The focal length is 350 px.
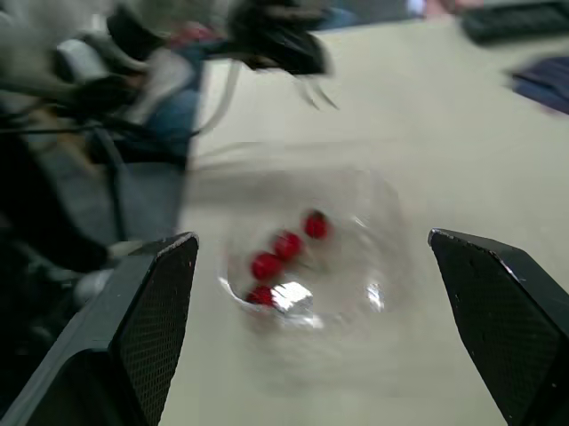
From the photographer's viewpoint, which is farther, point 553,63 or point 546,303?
point 553,63

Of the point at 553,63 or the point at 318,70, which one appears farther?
the point at 553,63

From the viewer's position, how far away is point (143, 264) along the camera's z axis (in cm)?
7.1

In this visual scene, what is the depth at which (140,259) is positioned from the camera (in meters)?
0.07

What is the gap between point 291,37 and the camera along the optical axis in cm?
27.3

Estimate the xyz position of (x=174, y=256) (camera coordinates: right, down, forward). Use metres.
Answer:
(-0.026, 0.010, 0.082)

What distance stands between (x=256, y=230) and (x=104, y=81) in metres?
0.23

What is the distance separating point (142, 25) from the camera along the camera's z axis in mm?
356

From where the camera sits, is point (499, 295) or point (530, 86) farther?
point (530, 86)

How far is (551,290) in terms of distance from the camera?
0.06m

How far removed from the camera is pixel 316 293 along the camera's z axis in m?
0.34

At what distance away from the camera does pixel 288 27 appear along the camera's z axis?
276 mm

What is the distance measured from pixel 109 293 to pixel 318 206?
1.167 ft

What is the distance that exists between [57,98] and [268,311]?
0.32m

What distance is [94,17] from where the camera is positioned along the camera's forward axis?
373 millimetres

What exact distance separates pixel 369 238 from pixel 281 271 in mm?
100

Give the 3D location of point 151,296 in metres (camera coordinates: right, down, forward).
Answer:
(-0.026, 0.016, 0.068)
